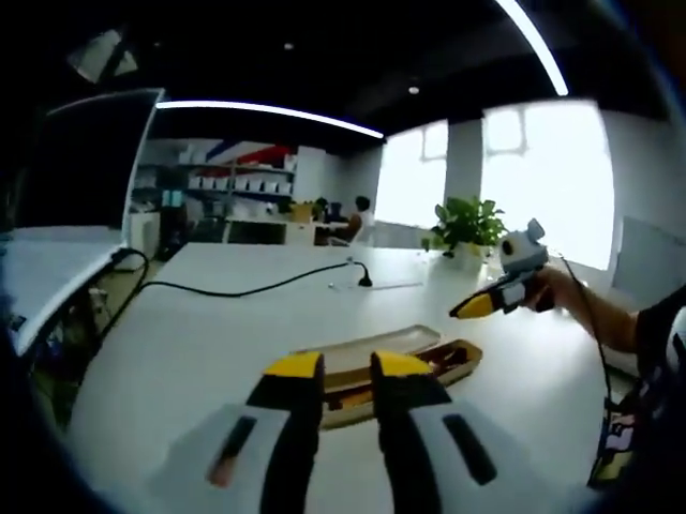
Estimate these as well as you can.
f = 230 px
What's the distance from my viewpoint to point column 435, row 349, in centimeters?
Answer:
26.5 cm
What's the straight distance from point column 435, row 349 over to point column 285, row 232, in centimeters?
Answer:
276.1 cm
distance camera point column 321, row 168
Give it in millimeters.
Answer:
5217 mm
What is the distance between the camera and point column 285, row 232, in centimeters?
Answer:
282.6 cm
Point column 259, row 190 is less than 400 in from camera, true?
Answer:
Yes
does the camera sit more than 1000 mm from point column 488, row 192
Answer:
Yes
